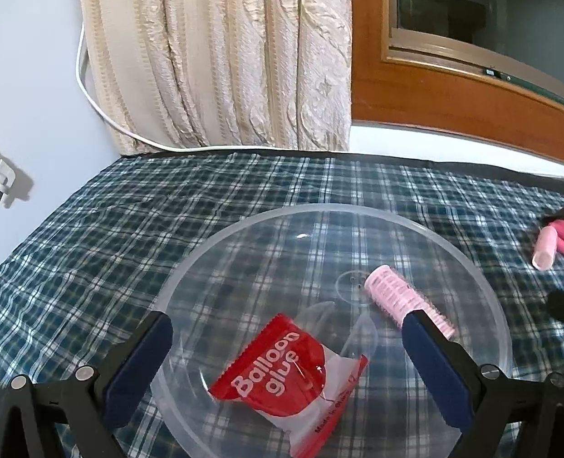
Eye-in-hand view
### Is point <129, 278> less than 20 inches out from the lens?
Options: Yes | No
Yes

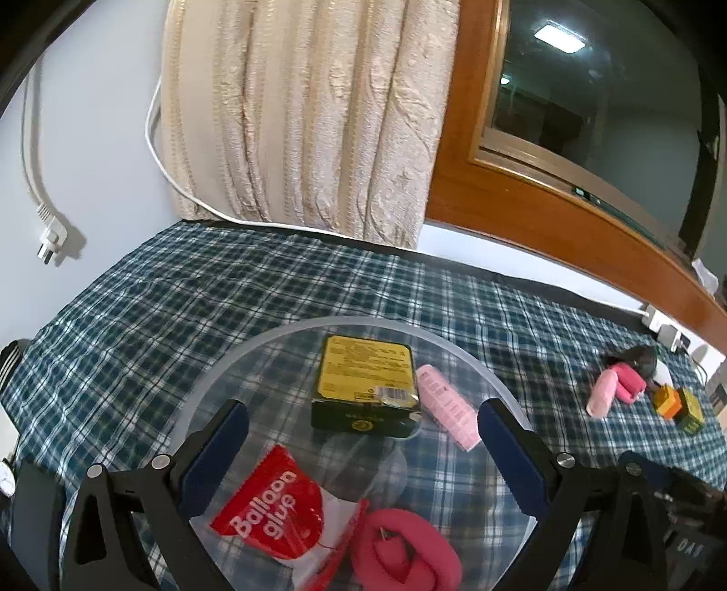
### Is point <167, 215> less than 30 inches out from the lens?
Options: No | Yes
Yes

